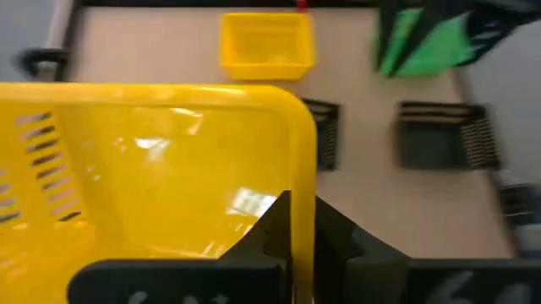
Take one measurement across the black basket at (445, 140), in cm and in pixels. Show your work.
Physical size ≈ 11.3 cm
Edges: (448, 104), (448, 168)
Size in the image = 168 − 104 = 64 px
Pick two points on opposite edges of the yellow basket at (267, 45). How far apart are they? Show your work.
Physical size ≈ 15.8 cm
Edges: (221, 46), (312, 46)
Size in the image = 312 − 221 = 91 px
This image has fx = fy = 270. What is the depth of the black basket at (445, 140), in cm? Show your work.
Distance from the camera = focal length × physical size / size in the image = 270 × 11.3 / 64 = 47.7 cm
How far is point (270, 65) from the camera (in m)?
0.464
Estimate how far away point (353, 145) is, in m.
0.477
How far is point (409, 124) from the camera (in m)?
0.495
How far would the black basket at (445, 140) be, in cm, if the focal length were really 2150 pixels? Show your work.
Distance from the camera = focal length × physical size / size in the image = 2150 × 11.3 / 64 = 379.6 cm
